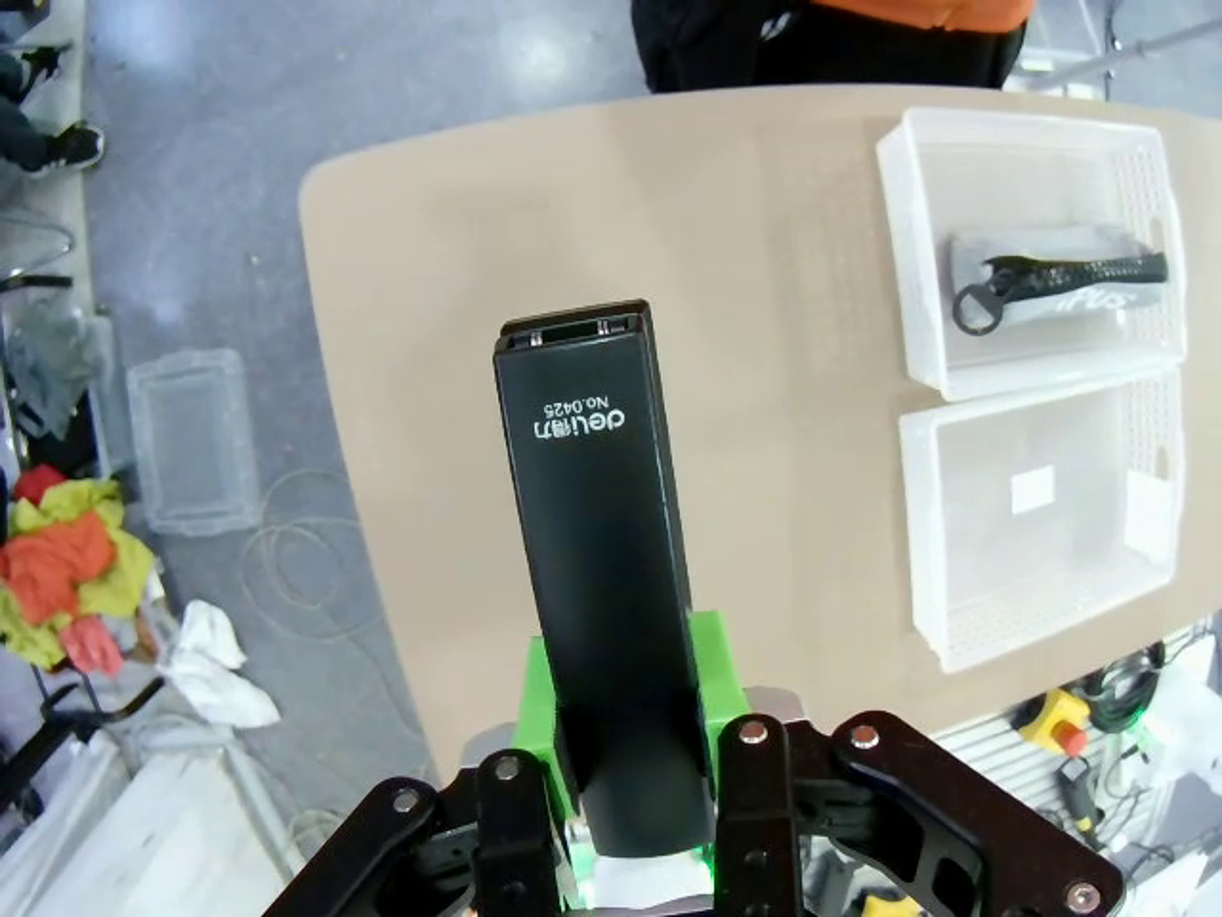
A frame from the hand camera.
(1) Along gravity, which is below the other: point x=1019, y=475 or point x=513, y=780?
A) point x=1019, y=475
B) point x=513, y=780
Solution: A)
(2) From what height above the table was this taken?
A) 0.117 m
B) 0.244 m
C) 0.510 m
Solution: C)
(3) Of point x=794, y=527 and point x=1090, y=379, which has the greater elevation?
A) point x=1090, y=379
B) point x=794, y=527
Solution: A)
